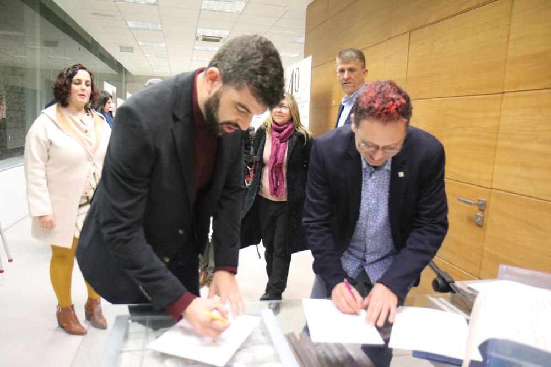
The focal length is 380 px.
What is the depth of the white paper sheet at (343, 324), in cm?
100.3
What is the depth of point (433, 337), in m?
0.991
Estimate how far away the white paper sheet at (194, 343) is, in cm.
86.8
